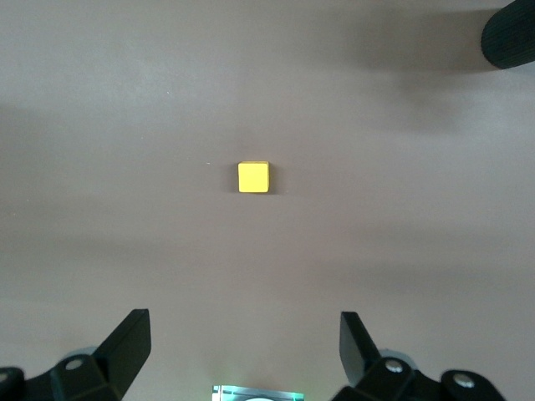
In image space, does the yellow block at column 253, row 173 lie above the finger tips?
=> Yep.
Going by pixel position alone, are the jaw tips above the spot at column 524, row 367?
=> Yep.
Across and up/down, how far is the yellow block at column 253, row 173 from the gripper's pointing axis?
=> It's 1.2 centimetres left and 6.3 centimetres up in the gripper's frame.
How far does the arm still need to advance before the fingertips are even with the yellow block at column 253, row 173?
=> The yellow block at column 253, row 173 is 39.6 centimetres ahead.
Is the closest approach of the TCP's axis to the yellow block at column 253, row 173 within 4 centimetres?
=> nope
